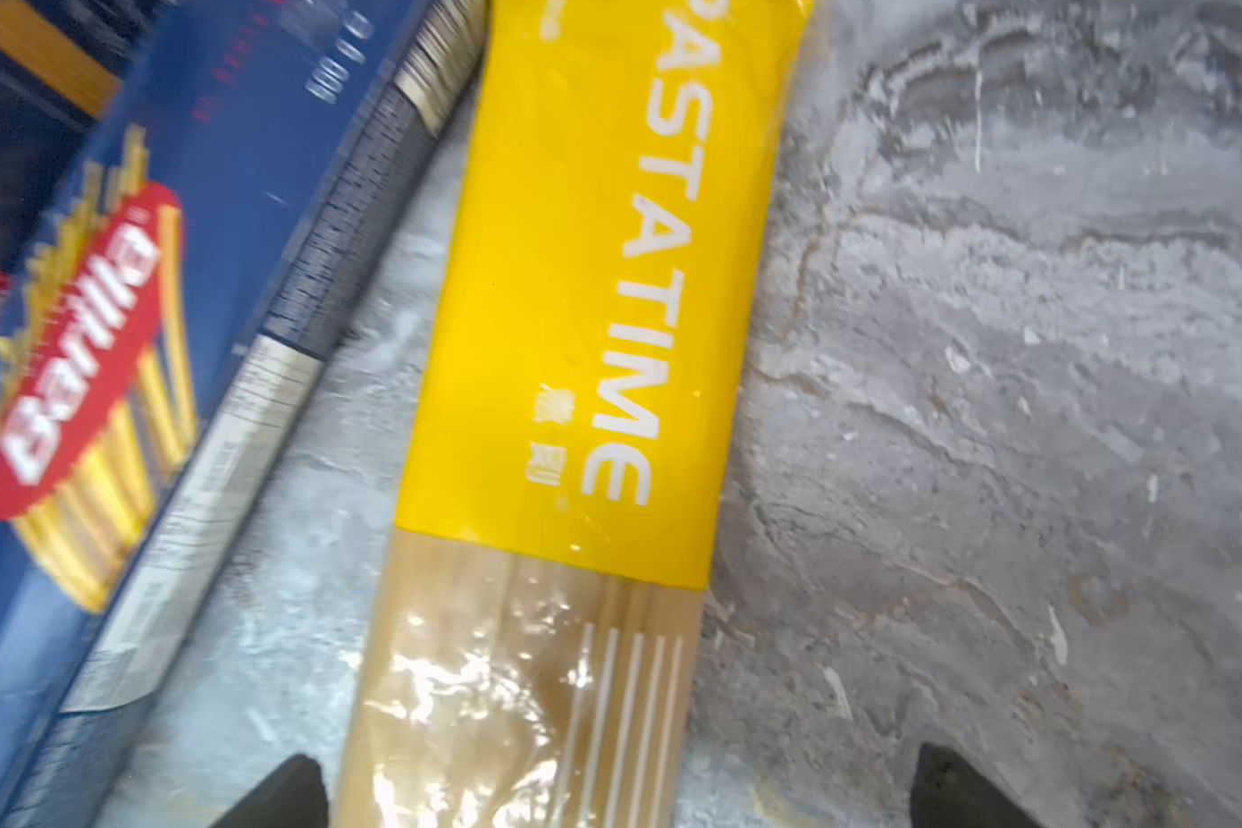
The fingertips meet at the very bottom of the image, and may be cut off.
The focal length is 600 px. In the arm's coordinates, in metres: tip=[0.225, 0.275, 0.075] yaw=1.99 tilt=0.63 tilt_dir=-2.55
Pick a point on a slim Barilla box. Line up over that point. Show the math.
Slim Barilla box: pixel (19, 608)
Where the gripper would land: (646, 715)
Gap right in the image ≈ -0.146 m
Gap up in the image ≈ 0.021 m
Image right, in the arm's axes = (cos(yaw), sin(yaw)) = (cos(1.99), sin(1.99)) = (-0.407, 0.913)
Image up, in the arm's axes = (-sin(yaw), cos(yaw)) = (-0.913, -0.407)
Move = gap right × image right + gap up × image up = -0.146 × (-0.407, 0.913) + 0.021 × (-0.913, -0.407) = (0.040, -0.142) m
Goal = tip + move = (0.225, 0.275) + (0.040, -0.142) = (0.265, 0.133) m
Length of the move = √(0.040² + (-0.142)²) = 0.148 m
Lined up already (within 0.02 m)? 0.148 ≥ 0.02, so no
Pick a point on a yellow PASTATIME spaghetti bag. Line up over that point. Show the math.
Yellow PASTATIME spaghetti bag: pixel (507, 783)
Where the gripper would land: (646, 715)
Gap right in the image ≈ -0.033 m
Gap up in the image ≈ -0.015 m
Image right, in the arm's axes = (cos(yaw), sin(yaw)) = (cos(1.99), sin(1.99)) = (-0.407, 0.913)
Image up, in the arm's axes = (-sin(yaw), cos(yaw)) = (-0.913, -0.407)
Move = gap right × image right + gap up × image up = -0.033 × (-0.407, 0.913) + (-0.015) × (-0.913, -0.407) = (0.027, -0.024) m
Goal = tip + move = (0.225, 0.275) + (0.027, -0.024) = (0.252, 0.251) m
Length of the move = √(0.027² + (-0.024)²) = 0.036 m
Lined up already (within 0.02 m)? 0.036 ≥ 0.02, so no
